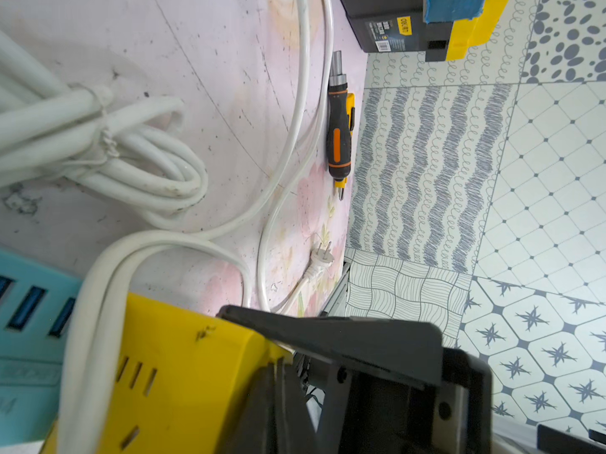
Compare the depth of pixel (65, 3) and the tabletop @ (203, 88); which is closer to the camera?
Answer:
pixel (65, 3)
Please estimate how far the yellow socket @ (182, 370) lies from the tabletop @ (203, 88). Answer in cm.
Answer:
15.2
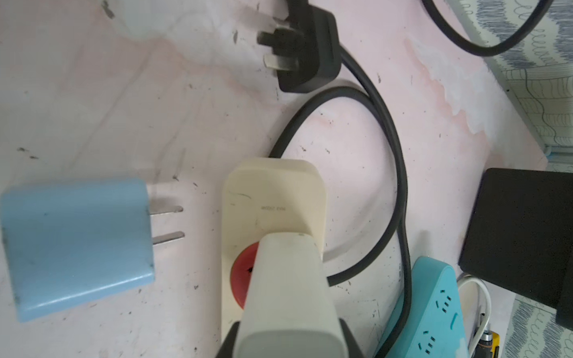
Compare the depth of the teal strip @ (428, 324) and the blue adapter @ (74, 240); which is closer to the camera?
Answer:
blue adapter
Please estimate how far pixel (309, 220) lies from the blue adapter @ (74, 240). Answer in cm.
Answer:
8.6
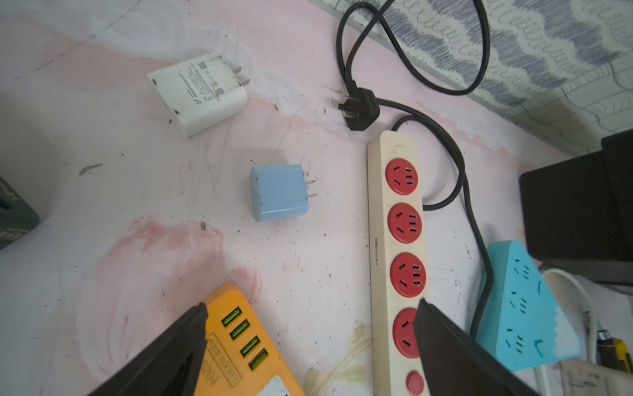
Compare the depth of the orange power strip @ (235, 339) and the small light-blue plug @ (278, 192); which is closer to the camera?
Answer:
orange power strip
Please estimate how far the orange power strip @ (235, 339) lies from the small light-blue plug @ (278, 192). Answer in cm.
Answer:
9.5
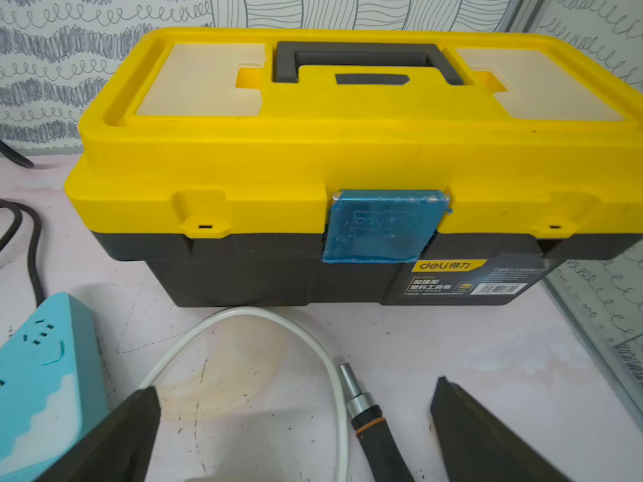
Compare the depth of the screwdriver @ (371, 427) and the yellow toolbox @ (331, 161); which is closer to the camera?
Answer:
yellow toolbox
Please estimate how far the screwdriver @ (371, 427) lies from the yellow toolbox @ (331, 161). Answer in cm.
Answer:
18.2
